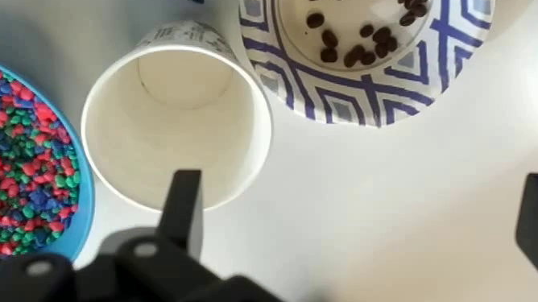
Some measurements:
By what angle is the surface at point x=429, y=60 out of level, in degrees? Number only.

65

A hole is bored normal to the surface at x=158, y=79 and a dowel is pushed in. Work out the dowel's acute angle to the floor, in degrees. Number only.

84

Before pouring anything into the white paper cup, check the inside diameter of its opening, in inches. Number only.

3.3

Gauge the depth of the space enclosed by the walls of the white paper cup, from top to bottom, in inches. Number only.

4.3

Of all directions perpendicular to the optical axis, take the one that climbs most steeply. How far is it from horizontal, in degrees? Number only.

27

